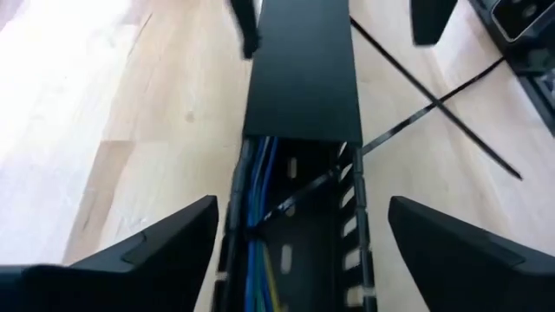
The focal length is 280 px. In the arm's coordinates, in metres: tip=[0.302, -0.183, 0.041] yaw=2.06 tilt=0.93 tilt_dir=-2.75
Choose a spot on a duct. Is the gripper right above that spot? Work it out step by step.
Duct: at (303, 87)
Spot straight below the gripper: (293, 231)
Offset right in the picture: about -0.002 m
Offset up in the picture: about 0.050 m
Picture right, in the arm's axes = (cos(yaw), sin(yaw)) = (cos(2.06), sin(2.06)) = (-0.470, 0.883)
Picture up, in the arm's axes = (-sin(yaw), cos(yaw)) = (-0.883, -0.470)
Move = offset right * picture right + offset up * picture up = -0.002 * (-0.470, 0.883) + 0.050 * (-0.883, -0.470) = (-0.043, -0.025) m
New position = tip + move = (0.302, -0.183) + (-0.043, -0.025) = (0.259, -0.208) m
Distance to move = sqrt((-0.043)^2 + (-0.025)^2) = 0.050 m
Lined up (within 0.02 m)? 0.050 >= 0.02, so no
